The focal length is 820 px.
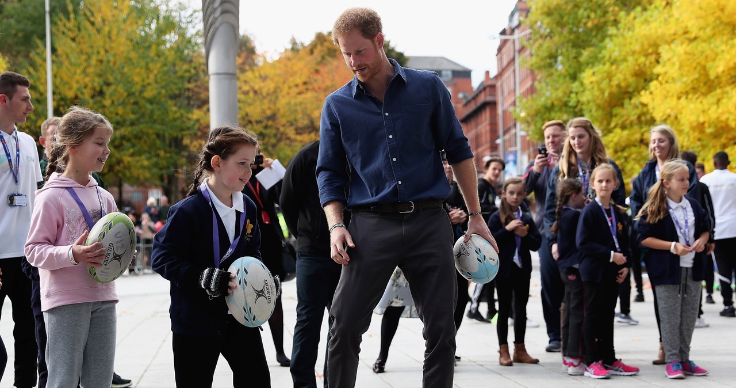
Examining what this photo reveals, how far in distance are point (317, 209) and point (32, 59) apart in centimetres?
3487

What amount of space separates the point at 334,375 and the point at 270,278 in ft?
1.99

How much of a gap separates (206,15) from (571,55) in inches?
918

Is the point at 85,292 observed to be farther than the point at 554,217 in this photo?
No

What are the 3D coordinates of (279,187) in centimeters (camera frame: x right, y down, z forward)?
(-78, -5, 732)

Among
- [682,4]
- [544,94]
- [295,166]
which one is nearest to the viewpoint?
[295,166]

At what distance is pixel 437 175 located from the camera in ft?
14.3

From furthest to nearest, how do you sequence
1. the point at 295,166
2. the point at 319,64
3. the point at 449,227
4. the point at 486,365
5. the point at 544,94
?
the point at 319,64 > the point at 544,94 > the point at 486,365 > the point at 295,166 > the point at 449,227

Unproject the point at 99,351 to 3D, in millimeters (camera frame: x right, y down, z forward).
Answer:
(-1440, 842, 4410)

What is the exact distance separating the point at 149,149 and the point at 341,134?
3085 centimetres

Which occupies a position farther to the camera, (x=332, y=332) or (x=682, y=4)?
(x=682, y=4)

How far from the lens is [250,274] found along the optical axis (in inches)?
159

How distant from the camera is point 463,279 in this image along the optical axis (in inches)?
283

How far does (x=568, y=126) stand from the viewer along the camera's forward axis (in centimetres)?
790

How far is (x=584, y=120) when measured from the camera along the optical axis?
25.1 ft

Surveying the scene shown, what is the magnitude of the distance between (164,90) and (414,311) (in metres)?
28.8

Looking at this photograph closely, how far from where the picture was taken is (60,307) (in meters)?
4.31

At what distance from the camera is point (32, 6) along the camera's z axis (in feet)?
131

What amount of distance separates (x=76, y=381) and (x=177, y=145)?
38.0m

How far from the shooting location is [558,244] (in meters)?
7.36

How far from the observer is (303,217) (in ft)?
20.1

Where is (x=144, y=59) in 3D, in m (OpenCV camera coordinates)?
(-8.92, -5.36, 32.88)

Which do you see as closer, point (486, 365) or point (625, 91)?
point (486, 365)
